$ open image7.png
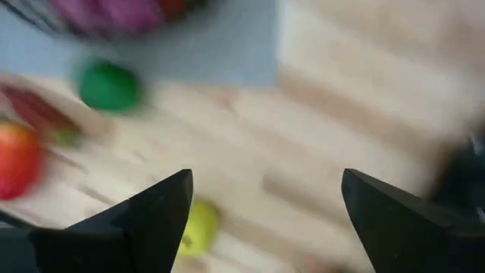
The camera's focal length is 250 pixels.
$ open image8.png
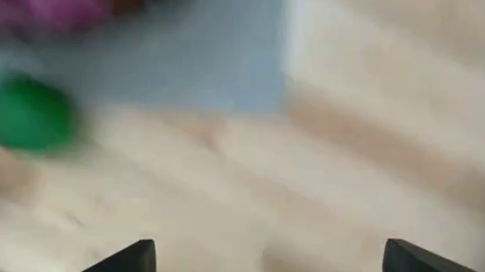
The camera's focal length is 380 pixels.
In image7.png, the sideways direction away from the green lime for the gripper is right.
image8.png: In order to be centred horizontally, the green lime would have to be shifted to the right.
